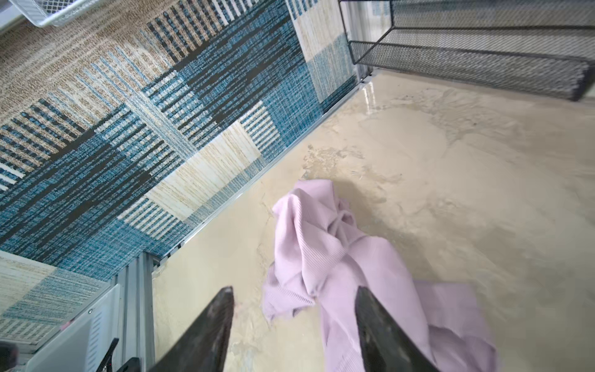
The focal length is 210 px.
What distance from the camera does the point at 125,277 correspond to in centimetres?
48.0

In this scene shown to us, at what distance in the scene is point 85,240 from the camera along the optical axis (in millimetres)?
431

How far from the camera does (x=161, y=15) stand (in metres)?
0.338

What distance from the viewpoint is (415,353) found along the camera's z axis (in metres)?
0.061

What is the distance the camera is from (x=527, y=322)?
0.651 feet

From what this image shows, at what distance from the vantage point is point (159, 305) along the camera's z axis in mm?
394

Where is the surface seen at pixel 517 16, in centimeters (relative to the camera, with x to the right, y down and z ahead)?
(32.0, -22.4, 29.8)

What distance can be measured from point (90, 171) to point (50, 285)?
0.260 meters

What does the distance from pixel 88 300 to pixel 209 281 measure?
349mm

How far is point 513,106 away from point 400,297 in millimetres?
352

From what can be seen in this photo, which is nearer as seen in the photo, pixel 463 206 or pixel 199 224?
pixel 463 206

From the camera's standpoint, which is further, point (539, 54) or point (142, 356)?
point (142, 356)

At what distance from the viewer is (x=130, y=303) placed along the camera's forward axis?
1.400 ft

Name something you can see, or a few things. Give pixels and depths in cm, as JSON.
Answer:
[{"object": "pale lilac-pink cloth", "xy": [321, 251], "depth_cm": 21.1}]

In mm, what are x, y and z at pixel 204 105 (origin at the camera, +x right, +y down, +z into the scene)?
(-184, -151, 432)

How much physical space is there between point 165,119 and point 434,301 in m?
0.503

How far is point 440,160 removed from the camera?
0.328 meters

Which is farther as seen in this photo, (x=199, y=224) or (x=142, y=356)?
(x=199, y=224)
